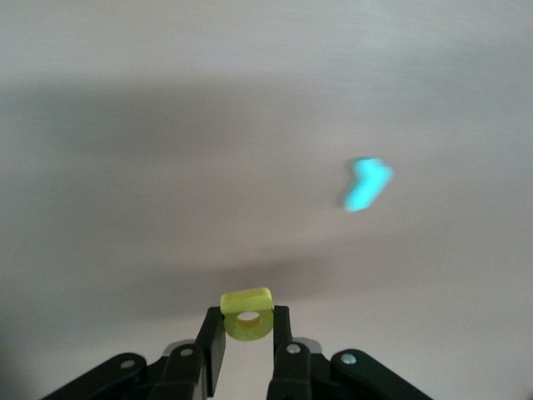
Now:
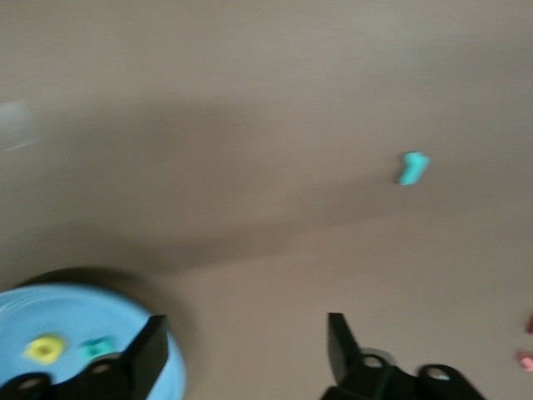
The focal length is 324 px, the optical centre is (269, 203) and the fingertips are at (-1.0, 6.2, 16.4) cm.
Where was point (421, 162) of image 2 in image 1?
[379, 176]
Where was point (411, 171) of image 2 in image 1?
[363, 189]
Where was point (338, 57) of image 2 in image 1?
out of view
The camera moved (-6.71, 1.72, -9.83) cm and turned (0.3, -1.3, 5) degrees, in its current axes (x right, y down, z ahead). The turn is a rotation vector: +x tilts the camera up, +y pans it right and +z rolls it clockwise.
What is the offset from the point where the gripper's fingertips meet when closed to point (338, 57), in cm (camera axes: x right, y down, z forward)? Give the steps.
Same point in image 1: out of view, so can't triangulate
Depth by eye ≈ 23.4 cm
Right of the camera = (x - centre x) * depth / focal length = (338 - 269) * 23.4 / 324 = 5.0 cm
Down from the camera = (y - centre y) * depth / focal length = (57 - 203) * 23.4 / 324 = -10.5 cm
From the fingertips = (right, down, depth) - fingertips = (5.0, -10.5, 23.4) - (-1.0, 6.2, 16.4) = (6.0, -16.7, 7.0) cm
Between the fingers? no
